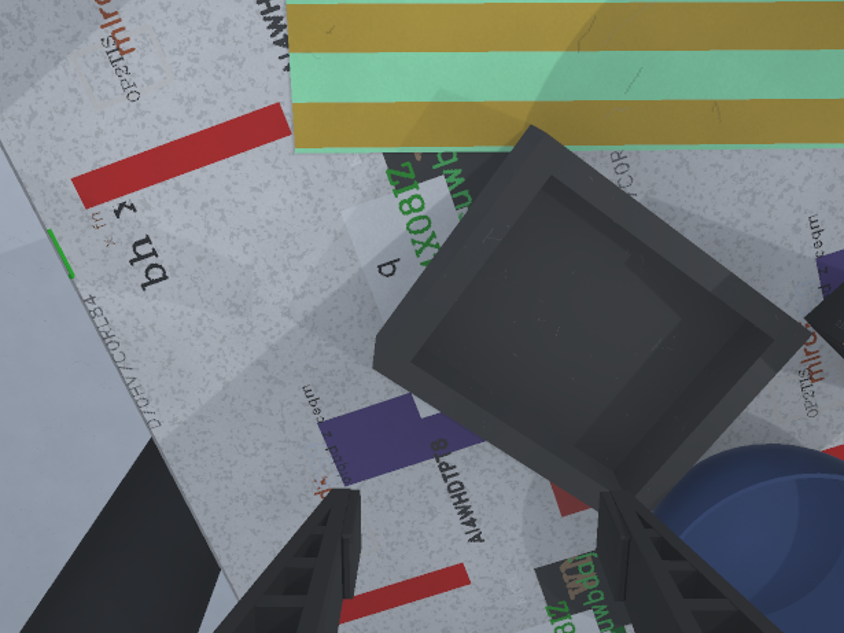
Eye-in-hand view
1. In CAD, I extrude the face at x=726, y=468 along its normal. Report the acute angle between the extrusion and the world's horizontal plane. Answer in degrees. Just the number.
8
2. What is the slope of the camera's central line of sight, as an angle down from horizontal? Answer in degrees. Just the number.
71
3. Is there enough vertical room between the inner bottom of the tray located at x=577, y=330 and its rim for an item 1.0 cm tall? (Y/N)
Y.
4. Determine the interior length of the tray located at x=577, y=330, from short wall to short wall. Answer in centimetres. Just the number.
7.5
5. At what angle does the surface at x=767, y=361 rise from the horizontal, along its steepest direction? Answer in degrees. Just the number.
1
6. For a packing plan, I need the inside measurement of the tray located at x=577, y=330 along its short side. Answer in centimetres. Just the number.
6.0
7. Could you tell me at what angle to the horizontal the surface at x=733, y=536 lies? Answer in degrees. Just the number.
0
